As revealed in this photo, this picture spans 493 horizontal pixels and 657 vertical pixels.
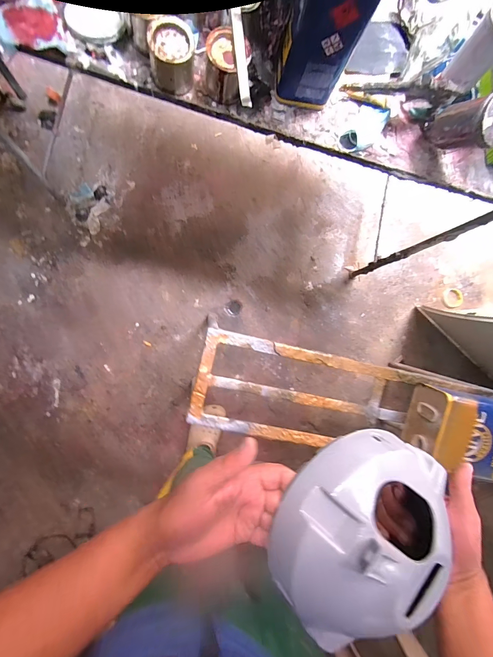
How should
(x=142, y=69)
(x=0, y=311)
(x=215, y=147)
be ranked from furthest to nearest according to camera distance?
1. (x=215, y=147)
2. (x=0, y=311)
3. (x=142, y=69)

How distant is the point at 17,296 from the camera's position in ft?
3.667

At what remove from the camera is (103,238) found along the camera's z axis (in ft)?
3.822

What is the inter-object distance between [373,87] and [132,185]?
2.965 ft

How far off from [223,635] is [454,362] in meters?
1.449

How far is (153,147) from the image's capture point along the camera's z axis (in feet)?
3.954

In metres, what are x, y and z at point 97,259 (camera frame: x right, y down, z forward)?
(-0.557, -0.259, 1.163)

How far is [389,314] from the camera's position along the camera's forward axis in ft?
4.376

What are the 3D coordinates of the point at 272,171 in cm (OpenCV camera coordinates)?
(10.8, -64.6, 127.4)

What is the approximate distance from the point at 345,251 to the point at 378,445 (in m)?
1.136

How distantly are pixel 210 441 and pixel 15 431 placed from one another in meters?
0.687

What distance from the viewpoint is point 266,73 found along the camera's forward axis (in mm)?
586

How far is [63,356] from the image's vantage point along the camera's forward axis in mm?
1136

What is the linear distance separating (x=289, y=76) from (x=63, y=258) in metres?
0.984

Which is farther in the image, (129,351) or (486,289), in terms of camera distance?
(486,289)

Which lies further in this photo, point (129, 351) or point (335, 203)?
point (335, 203)

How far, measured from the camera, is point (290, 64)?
520mm

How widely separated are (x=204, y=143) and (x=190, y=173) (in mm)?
137

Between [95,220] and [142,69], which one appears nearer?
[142,69]

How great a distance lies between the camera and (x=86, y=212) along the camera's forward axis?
1155mm

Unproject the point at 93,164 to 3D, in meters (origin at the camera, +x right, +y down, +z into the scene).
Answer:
(-0.581, -0.625, 1.181)

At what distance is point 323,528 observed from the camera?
26.0cm

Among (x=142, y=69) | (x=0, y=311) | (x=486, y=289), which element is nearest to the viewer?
(x=142, y=69)
